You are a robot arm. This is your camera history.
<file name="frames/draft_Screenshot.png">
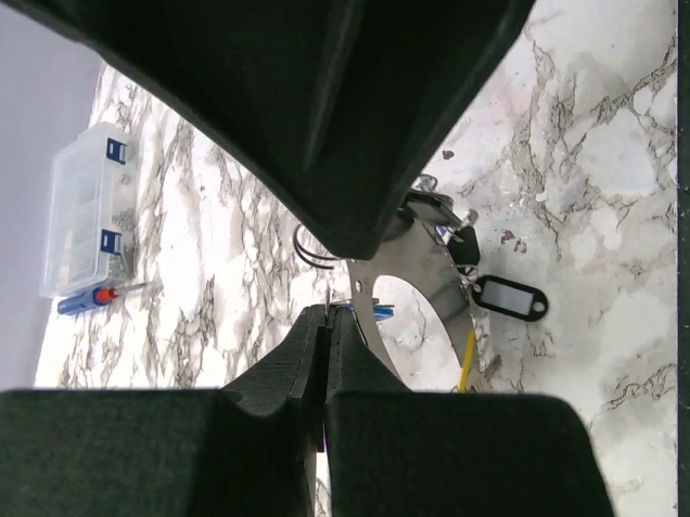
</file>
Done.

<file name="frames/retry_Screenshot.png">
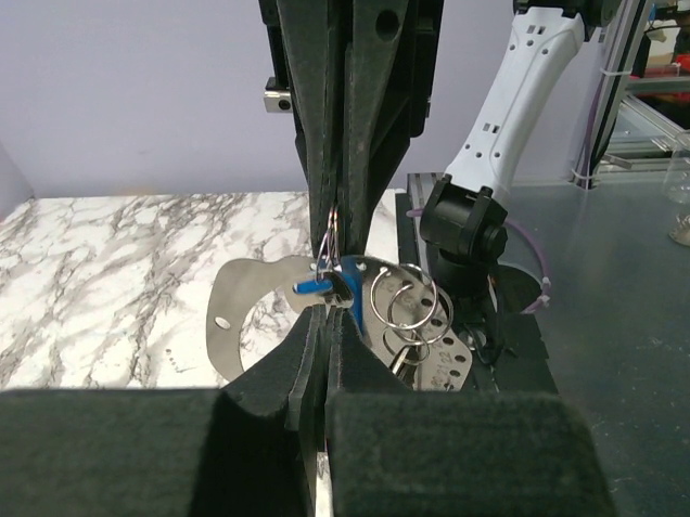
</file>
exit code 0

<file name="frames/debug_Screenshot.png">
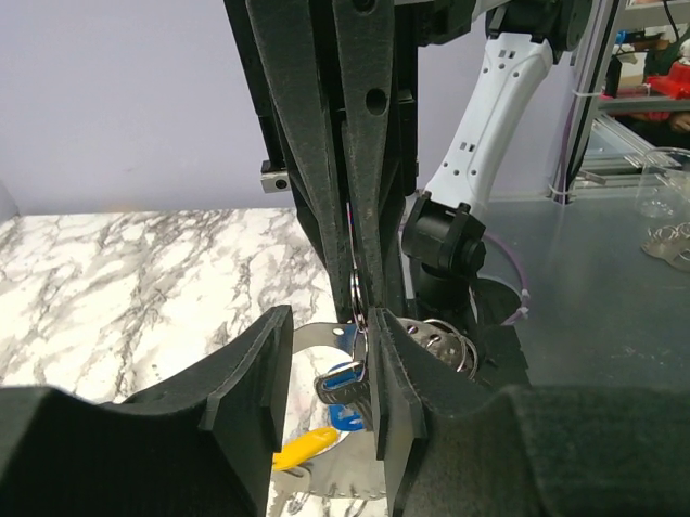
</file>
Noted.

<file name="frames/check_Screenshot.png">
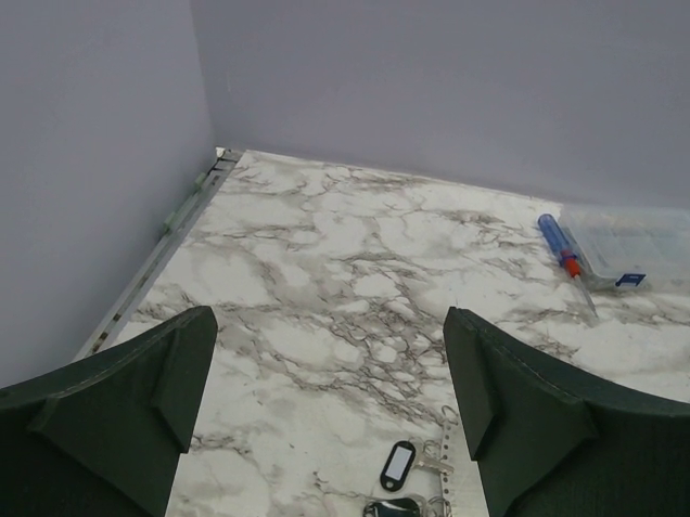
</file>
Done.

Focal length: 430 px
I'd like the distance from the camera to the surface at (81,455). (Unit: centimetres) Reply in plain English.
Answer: It's 7.5 centimeters away.
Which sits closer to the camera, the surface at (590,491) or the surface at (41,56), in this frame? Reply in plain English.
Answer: It's the surface at (590,491).
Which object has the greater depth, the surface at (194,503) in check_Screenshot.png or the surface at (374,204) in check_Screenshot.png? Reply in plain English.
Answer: The surface at (374,204) in check_Screenshot.png is the farther one.
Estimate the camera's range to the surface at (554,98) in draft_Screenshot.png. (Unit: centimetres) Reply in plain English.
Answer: The depth is 28.7 centimeters.
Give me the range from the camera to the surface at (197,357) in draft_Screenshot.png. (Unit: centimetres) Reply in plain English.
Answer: Somewhere near 42.3 centimeters.
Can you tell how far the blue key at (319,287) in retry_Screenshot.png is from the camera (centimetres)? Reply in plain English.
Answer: 14.8 centimeters.
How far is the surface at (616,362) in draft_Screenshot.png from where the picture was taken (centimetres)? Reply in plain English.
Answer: That's 24.1 centimeters.
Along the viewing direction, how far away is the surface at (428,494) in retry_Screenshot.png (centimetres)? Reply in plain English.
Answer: About 2.8 centimeters from the camera.
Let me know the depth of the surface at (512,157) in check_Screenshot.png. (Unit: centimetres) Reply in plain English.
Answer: Its depth is about 66.2 centimeters.
